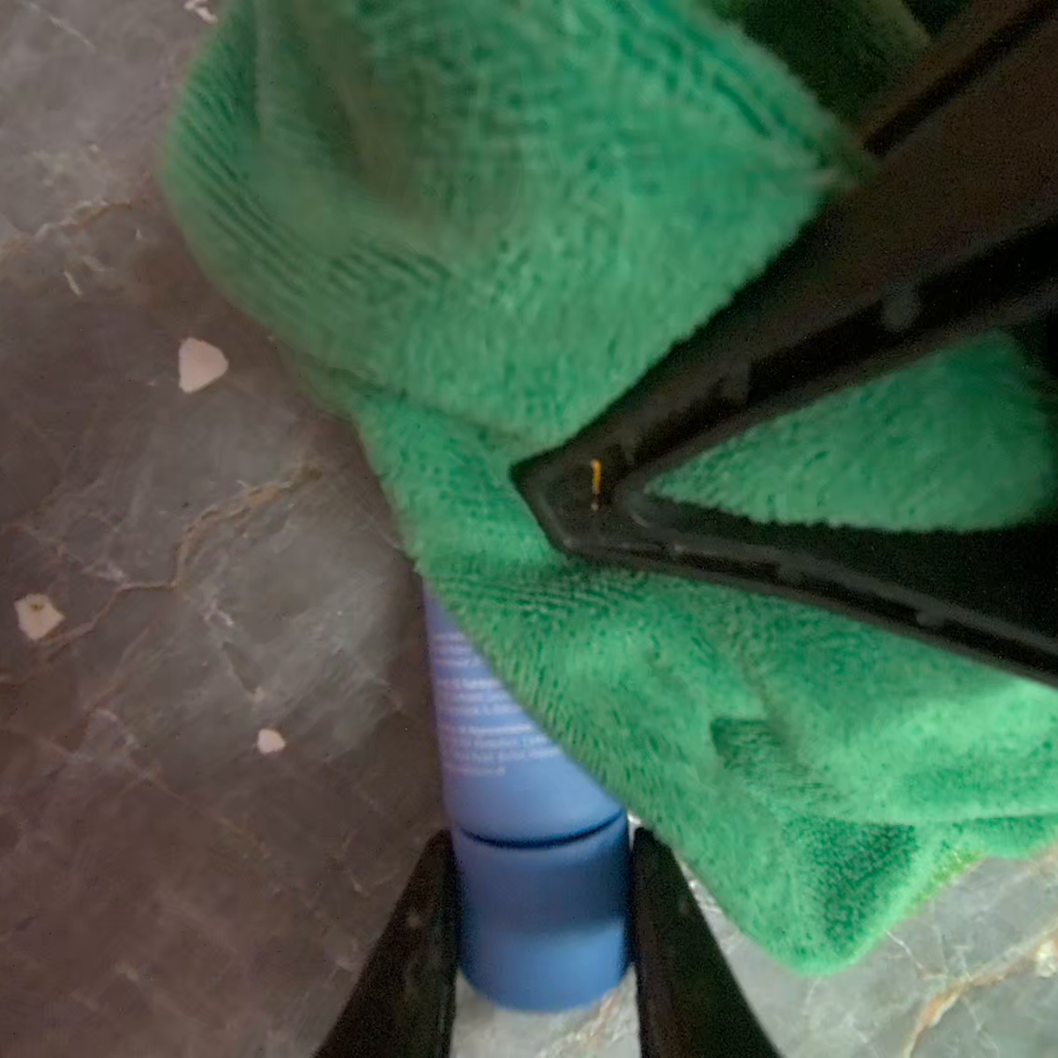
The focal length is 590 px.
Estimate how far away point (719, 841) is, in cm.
9.0
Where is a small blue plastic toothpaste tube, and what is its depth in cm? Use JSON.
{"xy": [540, 824], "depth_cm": 8.1}
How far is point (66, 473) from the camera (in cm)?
10.3
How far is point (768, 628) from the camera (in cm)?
8.1
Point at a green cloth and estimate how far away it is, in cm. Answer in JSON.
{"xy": [815, 743], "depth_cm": 8.2}
